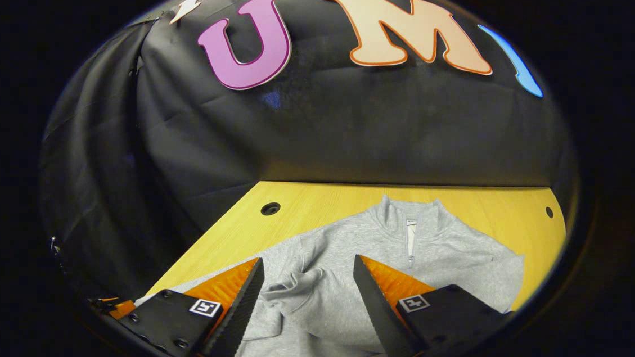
Does the spot at [200, 176] appear deeper in the image than the spot at [246, 240]?
yes
What's the depth to the spot at [330, 256]?
292 mm
Say the depth of the spot at [355, 85].
340 mm
which one closer to camera, the spot at [317, 177] or the spot at [385, 132]?
the spot at [385, 132]
What's the z-distance of the spot at [361, 160] from the camera?
438 mm
What's the distance between the spot at [200, 176] and the spot at [317, 177]?
422 mm
